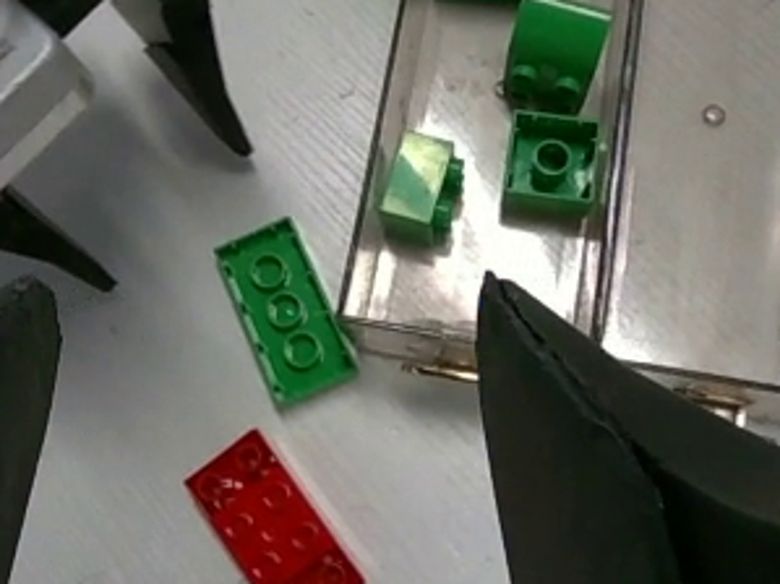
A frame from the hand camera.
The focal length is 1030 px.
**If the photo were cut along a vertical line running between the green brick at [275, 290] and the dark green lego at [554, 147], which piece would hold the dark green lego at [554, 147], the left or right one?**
Right

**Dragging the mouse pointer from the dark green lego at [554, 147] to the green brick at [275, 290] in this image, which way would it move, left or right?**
Left

